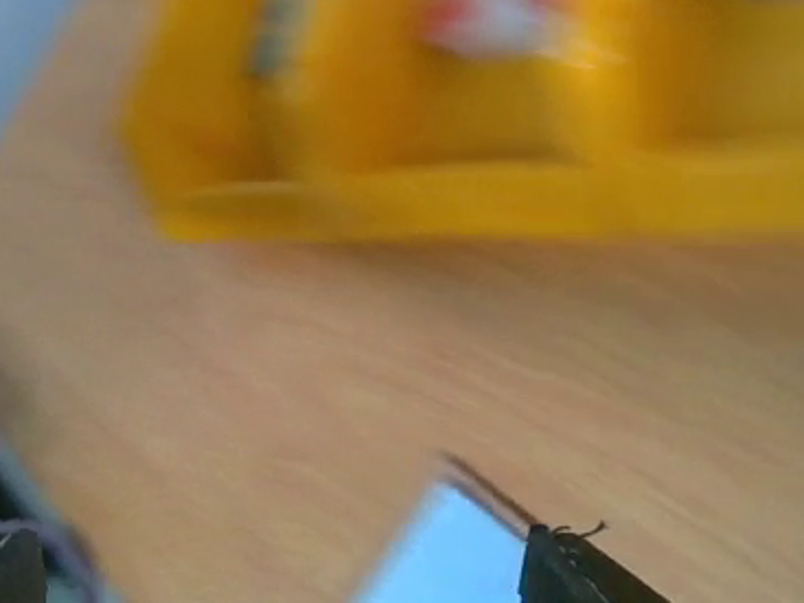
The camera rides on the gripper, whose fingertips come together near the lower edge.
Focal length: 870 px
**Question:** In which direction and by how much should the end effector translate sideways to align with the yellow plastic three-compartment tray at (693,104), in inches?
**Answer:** Right by 6 inches

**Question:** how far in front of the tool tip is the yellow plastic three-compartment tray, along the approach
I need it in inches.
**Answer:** Approximately 9 inches

